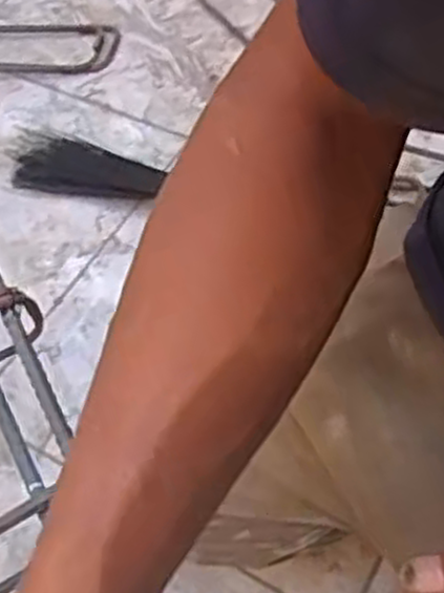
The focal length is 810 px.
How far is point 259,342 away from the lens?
0.287m

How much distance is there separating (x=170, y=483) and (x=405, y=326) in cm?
25.2

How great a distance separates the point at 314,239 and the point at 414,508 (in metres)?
0.237

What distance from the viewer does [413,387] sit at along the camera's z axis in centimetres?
49.0

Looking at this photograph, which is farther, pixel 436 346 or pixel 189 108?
pixel 189 108

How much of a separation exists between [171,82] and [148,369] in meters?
0.787

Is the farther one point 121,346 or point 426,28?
point 121,346

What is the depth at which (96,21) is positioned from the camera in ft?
3.604

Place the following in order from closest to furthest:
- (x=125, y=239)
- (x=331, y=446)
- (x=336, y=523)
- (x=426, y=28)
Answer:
1. (x=426, y=28)
2. (x=331, y=446)
3. (x=336, y=523)
4. (x=125, y=239)

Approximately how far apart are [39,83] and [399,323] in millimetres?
708

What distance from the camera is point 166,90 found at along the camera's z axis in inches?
39.55

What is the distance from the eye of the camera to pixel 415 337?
0.496 m

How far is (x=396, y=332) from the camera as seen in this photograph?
496 mm

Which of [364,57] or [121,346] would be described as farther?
[121,346]

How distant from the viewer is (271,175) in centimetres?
28.1

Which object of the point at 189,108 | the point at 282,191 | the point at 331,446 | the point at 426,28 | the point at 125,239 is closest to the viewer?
the point at 426,28

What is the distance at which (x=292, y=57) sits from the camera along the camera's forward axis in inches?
11.26

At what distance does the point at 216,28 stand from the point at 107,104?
0.608 ft

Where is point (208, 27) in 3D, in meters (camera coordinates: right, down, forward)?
(-0.018, -0.358, 1.063)

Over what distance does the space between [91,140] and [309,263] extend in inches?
28.40

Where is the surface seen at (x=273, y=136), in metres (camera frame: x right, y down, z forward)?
(0.018, -0.056, 0.280)

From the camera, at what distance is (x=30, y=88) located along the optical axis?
40.76 inches

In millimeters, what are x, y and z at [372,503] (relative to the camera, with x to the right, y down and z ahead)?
(86, 118, 474)
